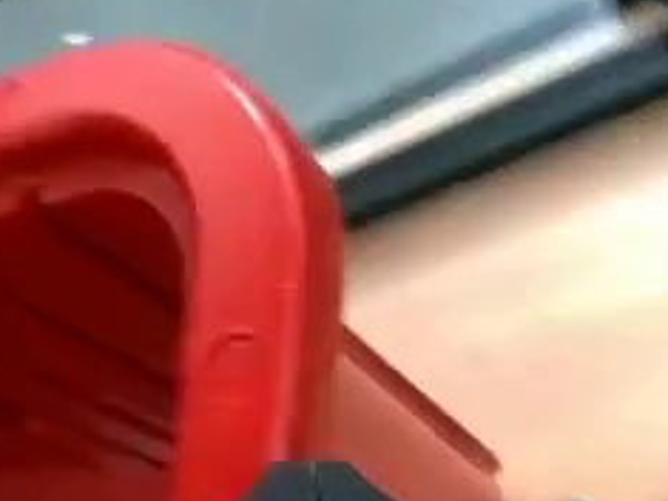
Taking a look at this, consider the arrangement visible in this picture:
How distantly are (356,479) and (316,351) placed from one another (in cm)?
4.1

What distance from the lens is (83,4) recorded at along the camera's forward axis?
184.0 cm

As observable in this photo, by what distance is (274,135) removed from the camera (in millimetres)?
153

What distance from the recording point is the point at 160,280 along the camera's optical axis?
213mm

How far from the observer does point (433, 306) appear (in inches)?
13.61

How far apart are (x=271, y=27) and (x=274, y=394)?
1.522 metres

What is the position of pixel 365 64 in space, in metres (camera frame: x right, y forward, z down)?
(0.042, 1.475, -0.284)

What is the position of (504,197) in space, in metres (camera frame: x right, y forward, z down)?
(0.061, 0.353, -0.018)

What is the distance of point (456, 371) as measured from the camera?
331mm

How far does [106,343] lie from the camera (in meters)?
0.249

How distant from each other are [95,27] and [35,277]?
1683 millimetres

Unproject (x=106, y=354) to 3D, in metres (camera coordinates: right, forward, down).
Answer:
(-0.065, 0.258, 0.030)

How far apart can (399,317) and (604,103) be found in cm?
10.3

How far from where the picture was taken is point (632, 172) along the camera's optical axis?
1.108ft

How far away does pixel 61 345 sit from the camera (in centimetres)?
25.4

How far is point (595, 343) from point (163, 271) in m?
0.167

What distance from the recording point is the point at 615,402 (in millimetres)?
305

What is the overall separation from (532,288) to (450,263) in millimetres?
32
